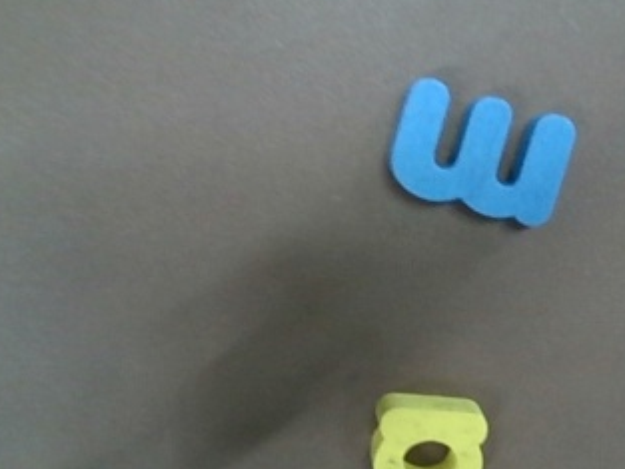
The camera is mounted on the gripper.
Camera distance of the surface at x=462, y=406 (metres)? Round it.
0.17 meters or so.
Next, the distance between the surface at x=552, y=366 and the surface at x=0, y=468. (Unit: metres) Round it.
Straight line: 0.13 meters.
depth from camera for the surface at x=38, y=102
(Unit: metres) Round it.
Around 0.16 meters.
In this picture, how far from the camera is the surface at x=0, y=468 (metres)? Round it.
Roughly 0.18 meters from the viewpoint.
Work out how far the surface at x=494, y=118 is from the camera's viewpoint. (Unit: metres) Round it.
0.16 meters or so.
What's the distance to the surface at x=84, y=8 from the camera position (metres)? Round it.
Its depth is about 0.16 meters.
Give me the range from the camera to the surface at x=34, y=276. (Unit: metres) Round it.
Maybe 0.17 meters.
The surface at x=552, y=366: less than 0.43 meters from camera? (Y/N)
Y
